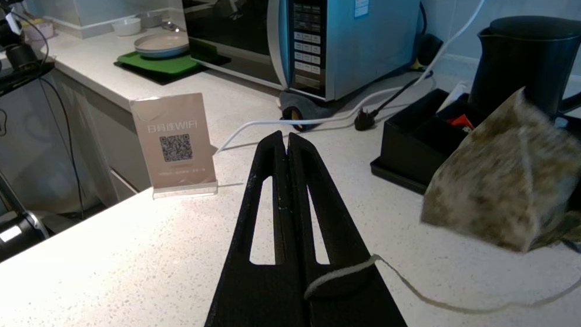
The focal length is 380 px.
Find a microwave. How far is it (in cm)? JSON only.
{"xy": [302, 16], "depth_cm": 71.0}
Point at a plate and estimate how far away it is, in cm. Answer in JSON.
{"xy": [161, 45], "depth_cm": 117.2}
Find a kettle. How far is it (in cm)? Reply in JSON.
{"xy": [530, 42], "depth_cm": 53.1}
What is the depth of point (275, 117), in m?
0.792
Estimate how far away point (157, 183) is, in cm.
59.9
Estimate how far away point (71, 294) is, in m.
0.449
